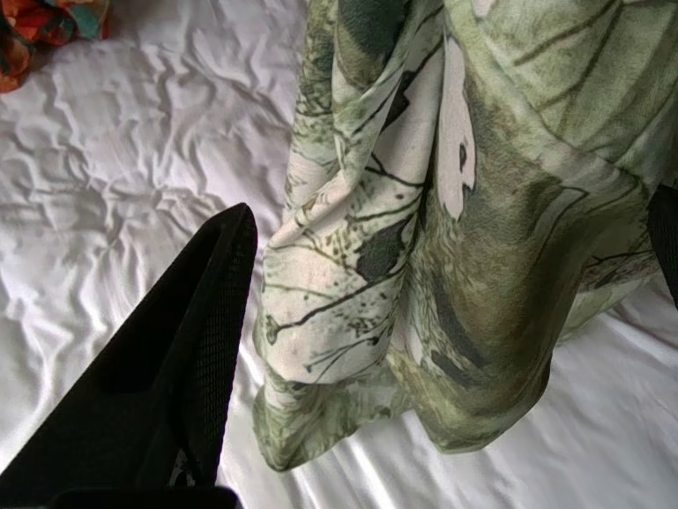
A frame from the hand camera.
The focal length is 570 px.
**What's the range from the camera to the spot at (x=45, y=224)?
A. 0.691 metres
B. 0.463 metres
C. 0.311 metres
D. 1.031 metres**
A

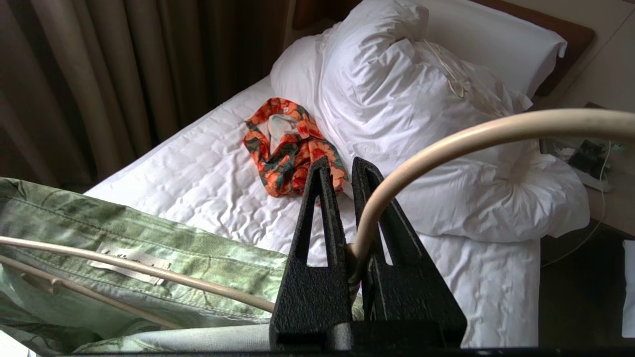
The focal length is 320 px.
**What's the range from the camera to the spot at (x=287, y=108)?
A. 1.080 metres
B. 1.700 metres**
A

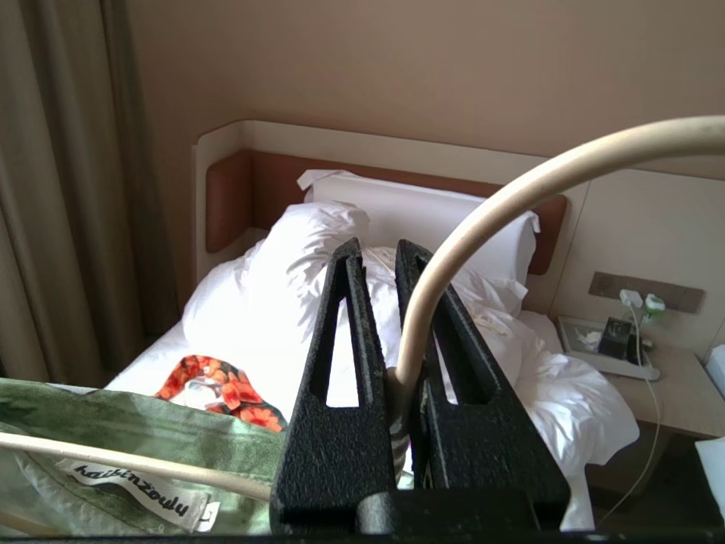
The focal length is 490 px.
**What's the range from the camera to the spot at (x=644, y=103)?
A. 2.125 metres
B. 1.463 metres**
B

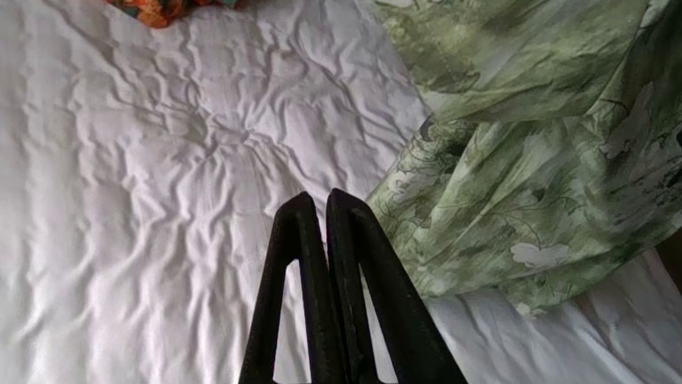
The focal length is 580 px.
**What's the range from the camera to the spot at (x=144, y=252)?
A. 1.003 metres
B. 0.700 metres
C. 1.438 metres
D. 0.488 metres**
B

